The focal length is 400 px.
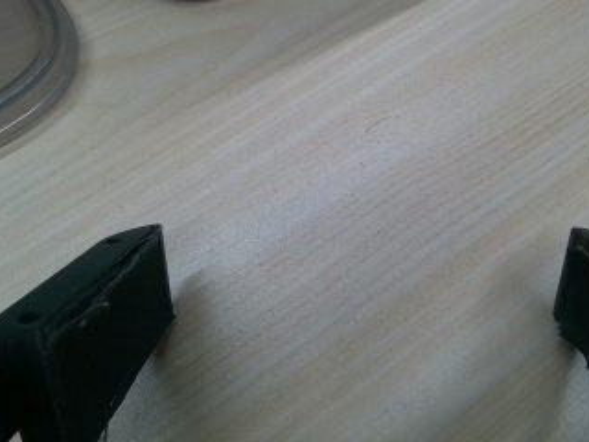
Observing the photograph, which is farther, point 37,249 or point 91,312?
point 37,249

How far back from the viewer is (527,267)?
96 millimetres

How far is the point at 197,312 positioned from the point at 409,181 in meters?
0.066

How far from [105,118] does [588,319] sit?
0.450 ft

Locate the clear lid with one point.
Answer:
(0,102)

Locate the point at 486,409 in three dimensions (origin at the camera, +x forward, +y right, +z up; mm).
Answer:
(83, 42, -41)

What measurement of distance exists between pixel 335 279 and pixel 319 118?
5.1 cm

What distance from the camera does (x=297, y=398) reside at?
0.288 ft

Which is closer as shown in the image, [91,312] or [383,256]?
[91,312]

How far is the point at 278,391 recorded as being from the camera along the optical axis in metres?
0.089

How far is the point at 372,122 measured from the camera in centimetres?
12.0

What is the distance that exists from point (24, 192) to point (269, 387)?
0.289 ft

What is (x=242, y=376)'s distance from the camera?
3.58 inches

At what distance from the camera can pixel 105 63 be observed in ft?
0.455

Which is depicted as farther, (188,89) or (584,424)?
(188,89)

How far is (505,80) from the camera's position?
0.406 feet

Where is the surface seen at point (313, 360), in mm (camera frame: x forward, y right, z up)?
(91, 5, -32)

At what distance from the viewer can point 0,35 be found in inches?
5.65
